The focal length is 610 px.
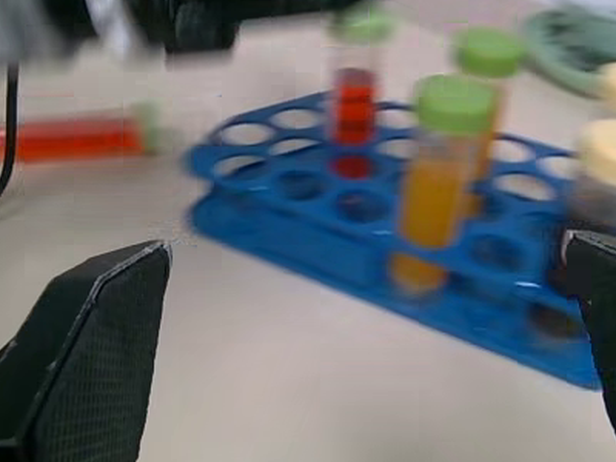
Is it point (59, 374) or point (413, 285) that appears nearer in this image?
point (59, 374)

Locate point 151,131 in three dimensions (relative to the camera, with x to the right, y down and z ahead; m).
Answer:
(-0.101, -0.065, 0.393)

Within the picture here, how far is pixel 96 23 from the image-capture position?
229 millimetres

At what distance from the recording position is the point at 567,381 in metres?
0.281

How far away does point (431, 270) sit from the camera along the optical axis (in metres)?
0.288

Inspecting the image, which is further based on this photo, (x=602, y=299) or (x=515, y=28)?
(x=515, y=28)

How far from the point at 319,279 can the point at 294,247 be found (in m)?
0.022

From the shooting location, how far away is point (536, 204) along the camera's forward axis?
313 millimetres

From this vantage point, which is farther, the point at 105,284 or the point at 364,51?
the point at 364,51

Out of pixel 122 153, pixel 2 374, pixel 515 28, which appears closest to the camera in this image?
pixel 2 374

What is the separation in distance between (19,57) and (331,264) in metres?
0.168

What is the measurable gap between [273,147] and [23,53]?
0.470 ft

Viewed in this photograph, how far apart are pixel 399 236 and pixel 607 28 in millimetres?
349

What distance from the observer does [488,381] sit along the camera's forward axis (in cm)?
28.0

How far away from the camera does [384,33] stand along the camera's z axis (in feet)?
1.006

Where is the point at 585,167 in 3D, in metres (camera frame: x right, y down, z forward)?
(0.106, -0.025, 0.230)

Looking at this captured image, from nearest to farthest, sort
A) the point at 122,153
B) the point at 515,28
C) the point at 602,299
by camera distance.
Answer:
the point at 602,299 → the point at 122,153 → the point at 515,28

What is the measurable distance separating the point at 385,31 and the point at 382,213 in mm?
93

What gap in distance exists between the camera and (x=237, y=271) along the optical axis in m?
0.327

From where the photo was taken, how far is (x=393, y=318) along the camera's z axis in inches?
12.11

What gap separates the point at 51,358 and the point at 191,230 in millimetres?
291

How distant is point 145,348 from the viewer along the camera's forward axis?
88 mm

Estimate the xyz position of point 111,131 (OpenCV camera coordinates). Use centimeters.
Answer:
(-12.3, -6.3, 37.9)
